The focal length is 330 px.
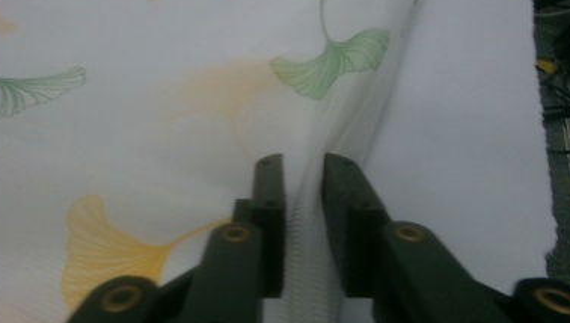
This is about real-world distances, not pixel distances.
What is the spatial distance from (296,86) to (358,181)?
9.3 centimetres

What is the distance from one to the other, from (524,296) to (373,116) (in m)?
0.109

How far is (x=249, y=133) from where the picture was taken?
0.156 metres

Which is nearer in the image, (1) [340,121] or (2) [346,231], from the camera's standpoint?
(2) [346,231]

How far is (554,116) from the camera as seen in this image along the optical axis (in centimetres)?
89.8

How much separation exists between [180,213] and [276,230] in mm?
67

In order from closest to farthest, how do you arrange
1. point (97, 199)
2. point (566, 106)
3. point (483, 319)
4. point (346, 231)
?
point (483, 319) → point (346, 231) → point (97, 199) → point (566, 106)

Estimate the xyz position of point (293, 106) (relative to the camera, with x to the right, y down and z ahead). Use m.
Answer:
(0.004, -0.027, 0.163)

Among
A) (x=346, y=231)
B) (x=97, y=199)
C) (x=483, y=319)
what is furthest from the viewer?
(x=97, y=199)

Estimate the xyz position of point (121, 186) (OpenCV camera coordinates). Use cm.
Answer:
(-7.1, 1.1, 13.9)

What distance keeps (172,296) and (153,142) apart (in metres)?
0.112

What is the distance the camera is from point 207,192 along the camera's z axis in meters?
0.139

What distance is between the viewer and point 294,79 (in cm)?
17.0

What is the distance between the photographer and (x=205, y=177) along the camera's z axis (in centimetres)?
14.3

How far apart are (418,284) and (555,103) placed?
1120mm

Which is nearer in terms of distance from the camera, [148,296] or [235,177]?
[148,296]

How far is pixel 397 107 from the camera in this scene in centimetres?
16.4

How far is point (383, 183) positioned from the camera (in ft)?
0.451

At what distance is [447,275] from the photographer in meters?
0.059

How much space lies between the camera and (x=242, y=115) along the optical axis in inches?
6.38

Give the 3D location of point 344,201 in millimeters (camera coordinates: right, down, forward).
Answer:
(14, 10, 79)

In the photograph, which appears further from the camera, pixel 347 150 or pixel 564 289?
pixel 347 150
